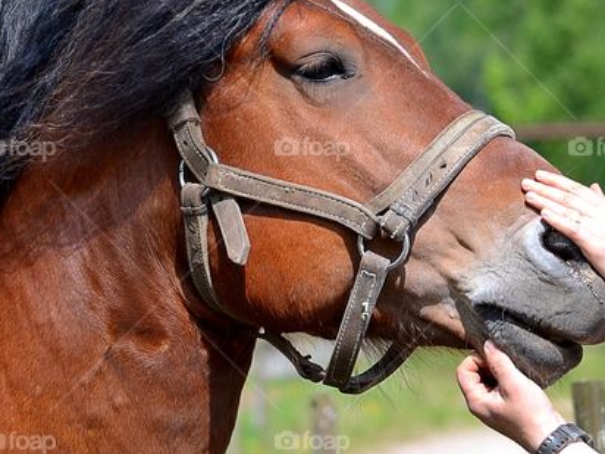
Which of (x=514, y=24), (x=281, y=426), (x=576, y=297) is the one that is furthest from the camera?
(x=514, y=24)

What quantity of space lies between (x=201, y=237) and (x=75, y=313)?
277 millimetres

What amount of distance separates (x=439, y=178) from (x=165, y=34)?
0.57m

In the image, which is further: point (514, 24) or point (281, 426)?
point (514, 24)

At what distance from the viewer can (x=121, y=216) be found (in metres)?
2.53

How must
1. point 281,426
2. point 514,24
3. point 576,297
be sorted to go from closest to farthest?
point 576,297 < point 281,426 < point 514,24

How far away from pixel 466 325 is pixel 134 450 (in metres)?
0.64

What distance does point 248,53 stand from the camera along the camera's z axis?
2508 millimetres

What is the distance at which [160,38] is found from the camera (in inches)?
97.2

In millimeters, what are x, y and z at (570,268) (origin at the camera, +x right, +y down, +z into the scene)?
(471, 72, 2376)

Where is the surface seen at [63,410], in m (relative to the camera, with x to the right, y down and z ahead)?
(-0.44, 0.34, 2.47)

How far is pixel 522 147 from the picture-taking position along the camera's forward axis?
251 cm

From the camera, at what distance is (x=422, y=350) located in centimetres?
270

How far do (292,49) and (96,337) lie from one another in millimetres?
644

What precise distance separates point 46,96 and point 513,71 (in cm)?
2779

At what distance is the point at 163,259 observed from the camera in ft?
8.27

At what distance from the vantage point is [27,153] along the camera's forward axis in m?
2.55

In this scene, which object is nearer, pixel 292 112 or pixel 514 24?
pixel 292 112

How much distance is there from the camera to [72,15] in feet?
8.53

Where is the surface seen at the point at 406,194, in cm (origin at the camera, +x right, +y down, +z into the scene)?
(19, -6, 241)

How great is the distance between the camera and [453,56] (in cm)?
3230

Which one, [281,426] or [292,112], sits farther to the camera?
[281,426]

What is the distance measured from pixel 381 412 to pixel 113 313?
9.64 meters
